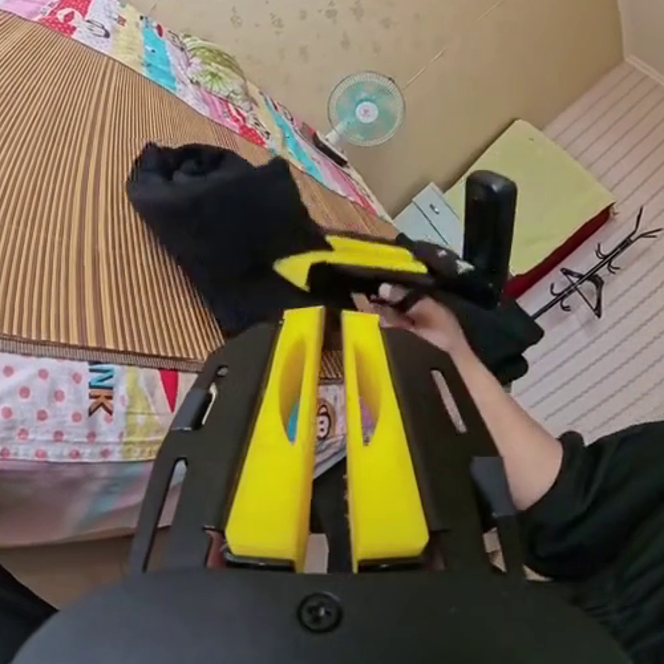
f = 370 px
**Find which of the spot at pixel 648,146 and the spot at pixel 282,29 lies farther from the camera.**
The spot at pixel 648,146 is the farther one.

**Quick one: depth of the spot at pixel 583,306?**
The camera is 2.43m from the spot at pixel 583,306.

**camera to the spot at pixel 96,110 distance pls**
Looks like 0.58m.

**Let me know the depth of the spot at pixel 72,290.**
Its depth is about 0.36m.

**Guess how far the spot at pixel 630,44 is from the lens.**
It's about 1.98m away.

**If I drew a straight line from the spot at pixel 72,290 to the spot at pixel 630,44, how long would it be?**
~4.05m

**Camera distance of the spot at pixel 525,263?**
Roughly 2.51m from the viewpoint.

